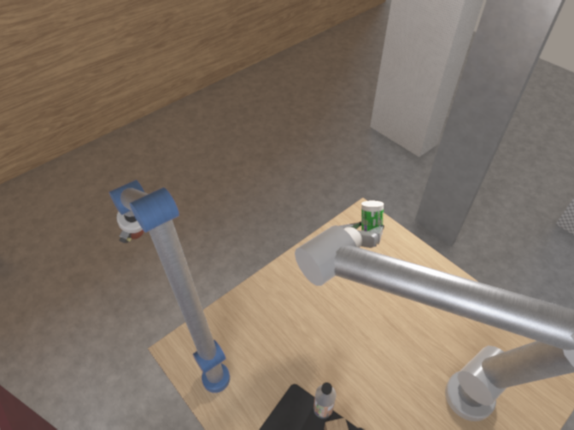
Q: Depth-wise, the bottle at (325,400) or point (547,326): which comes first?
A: point (547,326)
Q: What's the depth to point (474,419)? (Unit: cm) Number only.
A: 129
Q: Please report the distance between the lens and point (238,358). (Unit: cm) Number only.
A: 143
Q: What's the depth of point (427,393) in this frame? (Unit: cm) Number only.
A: 136
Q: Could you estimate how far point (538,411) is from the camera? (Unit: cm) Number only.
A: 132
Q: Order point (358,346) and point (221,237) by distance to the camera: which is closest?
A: point (358,346)
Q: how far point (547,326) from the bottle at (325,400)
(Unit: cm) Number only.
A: 61
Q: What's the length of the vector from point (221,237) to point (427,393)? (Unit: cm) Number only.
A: 187
